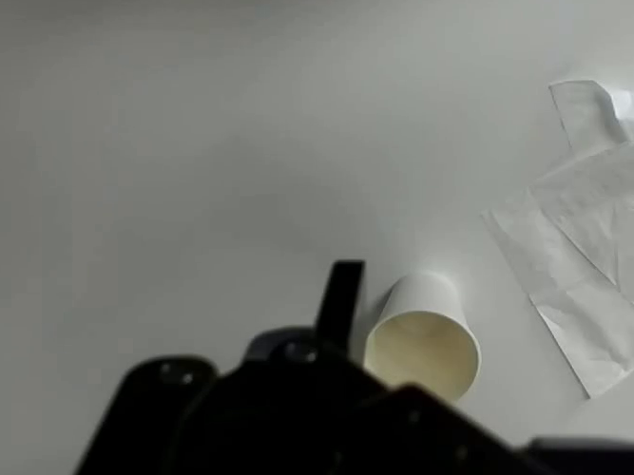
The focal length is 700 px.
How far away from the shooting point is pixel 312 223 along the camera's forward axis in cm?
61.2

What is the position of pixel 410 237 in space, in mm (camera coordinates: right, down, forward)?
(81, 0, 601)

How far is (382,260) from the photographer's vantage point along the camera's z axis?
613 mm

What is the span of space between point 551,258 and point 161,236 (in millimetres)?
342

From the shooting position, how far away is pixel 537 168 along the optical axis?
562 mm

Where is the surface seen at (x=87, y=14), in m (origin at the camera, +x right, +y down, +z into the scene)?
(-0.179, -0.177, 0.581)

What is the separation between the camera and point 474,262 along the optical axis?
0.600 metres

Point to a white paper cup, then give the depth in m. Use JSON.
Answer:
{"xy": [423, 351], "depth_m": 0.601}

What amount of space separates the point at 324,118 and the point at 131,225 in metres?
0.196

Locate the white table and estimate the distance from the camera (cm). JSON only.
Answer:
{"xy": [147, 104], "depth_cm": 59.9}

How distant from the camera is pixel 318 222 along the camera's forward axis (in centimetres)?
61.0

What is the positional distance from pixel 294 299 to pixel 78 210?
200 mm

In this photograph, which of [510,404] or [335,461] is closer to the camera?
[335,461]

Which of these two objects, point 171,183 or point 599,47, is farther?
point 171,183

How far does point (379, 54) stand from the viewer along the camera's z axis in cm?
55.3

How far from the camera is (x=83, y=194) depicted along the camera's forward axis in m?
0.635

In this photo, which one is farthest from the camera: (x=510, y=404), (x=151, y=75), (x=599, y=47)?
(x=510, y=404)

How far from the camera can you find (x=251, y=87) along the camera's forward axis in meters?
0.580

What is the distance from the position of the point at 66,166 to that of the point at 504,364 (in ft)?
1.378
